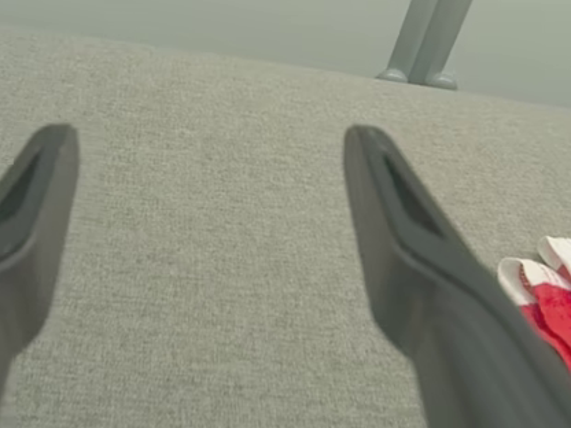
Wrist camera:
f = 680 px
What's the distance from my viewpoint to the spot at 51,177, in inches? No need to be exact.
3 in

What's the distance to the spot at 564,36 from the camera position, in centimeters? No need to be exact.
82 cm

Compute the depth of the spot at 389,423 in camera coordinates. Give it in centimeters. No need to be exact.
24 cm

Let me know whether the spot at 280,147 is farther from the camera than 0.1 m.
Yes

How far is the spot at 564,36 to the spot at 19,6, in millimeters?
634 mm

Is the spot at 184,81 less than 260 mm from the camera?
No

